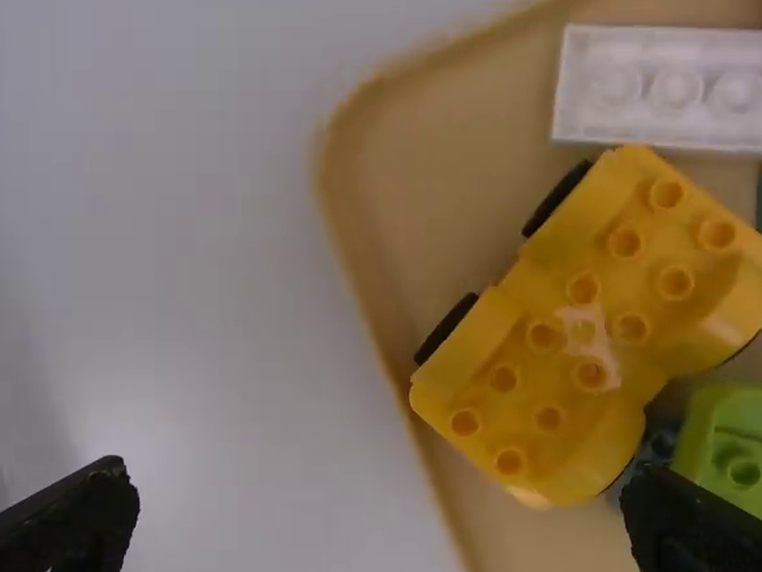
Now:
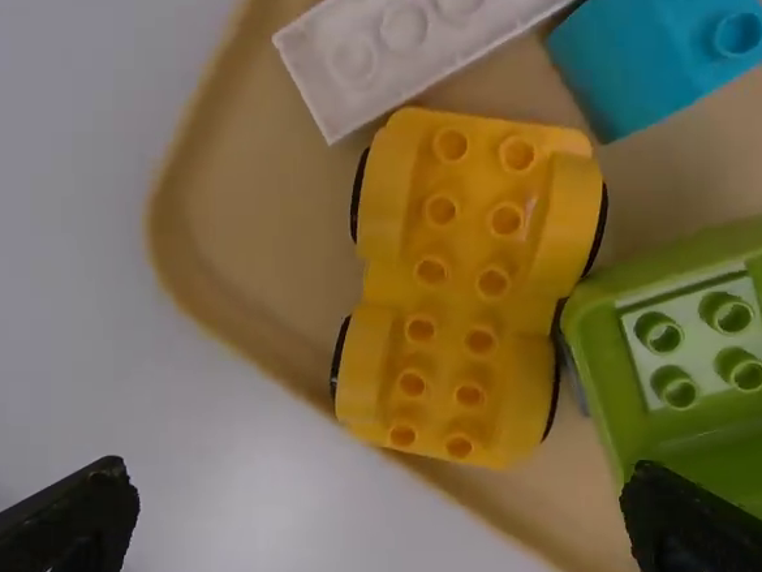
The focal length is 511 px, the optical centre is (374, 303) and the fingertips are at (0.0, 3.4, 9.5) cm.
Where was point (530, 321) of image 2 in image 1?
[642, 382]
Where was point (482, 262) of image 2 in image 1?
[634, 306]
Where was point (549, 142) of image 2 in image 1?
[744, 240]
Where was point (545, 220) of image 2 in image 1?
[716, 302]
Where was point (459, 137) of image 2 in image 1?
[675, 192]
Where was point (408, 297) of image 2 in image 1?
[547, 302]
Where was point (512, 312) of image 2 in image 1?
[635, 363]
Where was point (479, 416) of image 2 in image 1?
[548, 443]
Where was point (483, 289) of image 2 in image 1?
[621, 329]
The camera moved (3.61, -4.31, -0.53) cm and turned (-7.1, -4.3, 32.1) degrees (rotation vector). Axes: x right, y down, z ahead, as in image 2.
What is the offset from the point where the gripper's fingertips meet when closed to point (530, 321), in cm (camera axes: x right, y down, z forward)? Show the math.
Same point in image 1: (642, 382)
Lens distortion: small
Without the rotation = (642, 382) rotated by (7.1, 4.3, -32.1) degrees = (677, 151)
Parallax in y = 151 - 321 = -170 px
Pixels from centre = 151 - 303 = -152 px
Depth = (focal length * move down - pixels from centre * move ahead) / parallax = (511 * (-4.31) - (-152) * (-0.53)) / (-170) = (-2202.41 - 80.56) / (-170) = -2282.97 / (-170) = 13.4 cm
Right of the camera = (x - centre x) * depth / focal length = (530 - 374) * 13.4 / 511 = 4.1 cm
Down from the camera = (y - centre y) * depth / focal length = (321 - 303) * 13.4 / 511 = 0.5 cm
Offset = (right, down, depth) - fingertips = (4.1, 0.5, 13.4) - (0.0, 3.4, 9.5) = (4.1, -2.9, 3.9) cm
Would the fingertips close on that exact spot? no
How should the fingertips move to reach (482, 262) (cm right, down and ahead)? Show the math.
Same point in image 1: (634, 306)
Lens distortion: small
Without the rotation = (634, 306) rotated by (7.1, 4.3, -32.1) degrees = (630, 85)
Parallax in y = 85 - 262 = -177 px
Pixels from centre = 85 - 303 = -218 px
Depth = (focal length * move down - pixels from centre * move ahead) / parallax = (511 * (-4.31) - (-218) * (-0.53)) / (-177) = (-2202.41 - 115.54) / (-177) = -2317.95 / (-177) = 13.1 cm
Right of the camera = (x - centre x) * depth / focal length = (482 - 374) * 13.1 / 511 = 2.8 cm
Down from the camera = (y - centre y) * depth / focal length = (262 - 303) * 13.1 / 511 = -1.1 cm
Offset = (right, down, depth) - fingertips = (2.8, -1.1, 13.1) - (0.0, 3.4, 9.5) = (2.8, -4.5, 3.6) cm
Would the fingertips close on that exact spot? no
